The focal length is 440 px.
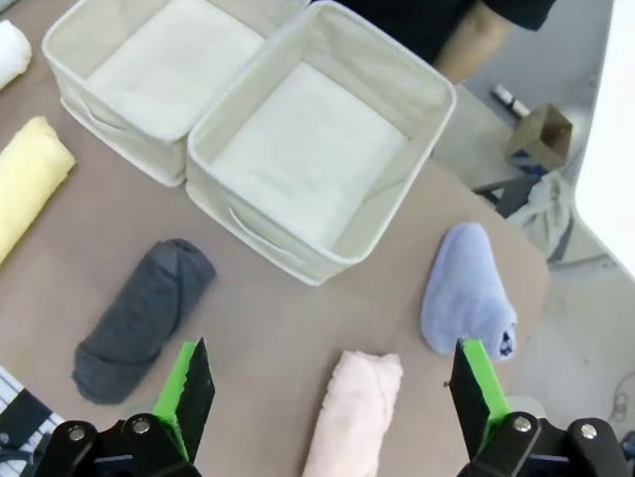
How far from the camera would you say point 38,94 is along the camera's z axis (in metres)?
0.521

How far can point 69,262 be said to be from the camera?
495 millimetres

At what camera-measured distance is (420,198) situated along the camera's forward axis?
0.642 meters

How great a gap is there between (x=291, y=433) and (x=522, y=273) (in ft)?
1.416

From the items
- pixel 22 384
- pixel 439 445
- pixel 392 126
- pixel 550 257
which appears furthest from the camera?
pixel 550 257

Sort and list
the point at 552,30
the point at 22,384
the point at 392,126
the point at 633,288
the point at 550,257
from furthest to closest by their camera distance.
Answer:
the point at 552,30 > the point at 633,288 > the point at 550,257 > the point at 392,126 > the point at 22,384

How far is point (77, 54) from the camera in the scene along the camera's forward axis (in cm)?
48.6

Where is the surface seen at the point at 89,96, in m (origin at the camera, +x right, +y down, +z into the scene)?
(-0.248, -0.153, 0.426)

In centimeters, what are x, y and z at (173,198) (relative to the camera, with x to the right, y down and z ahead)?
(-18.2, -5.0, 54.7)

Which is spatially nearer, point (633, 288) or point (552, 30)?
point (633, 288)

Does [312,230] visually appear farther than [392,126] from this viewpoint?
No

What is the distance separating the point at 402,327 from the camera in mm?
595

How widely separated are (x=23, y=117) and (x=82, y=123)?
0.096 meters

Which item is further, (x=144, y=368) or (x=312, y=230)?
(x=312, y=230)

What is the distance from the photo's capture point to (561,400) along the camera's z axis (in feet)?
5.624

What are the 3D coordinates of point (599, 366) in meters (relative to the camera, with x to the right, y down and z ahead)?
(1.370, 0.632, 1.815)

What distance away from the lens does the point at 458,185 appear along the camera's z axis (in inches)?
26.28

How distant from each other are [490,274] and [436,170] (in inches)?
8.00

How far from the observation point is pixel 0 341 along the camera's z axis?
45.0cm

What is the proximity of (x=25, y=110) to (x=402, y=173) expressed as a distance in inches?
20.32

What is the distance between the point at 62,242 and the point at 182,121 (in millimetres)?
224

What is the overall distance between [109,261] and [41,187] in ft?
0.409

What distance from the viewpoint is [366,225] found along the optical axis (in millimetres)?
510
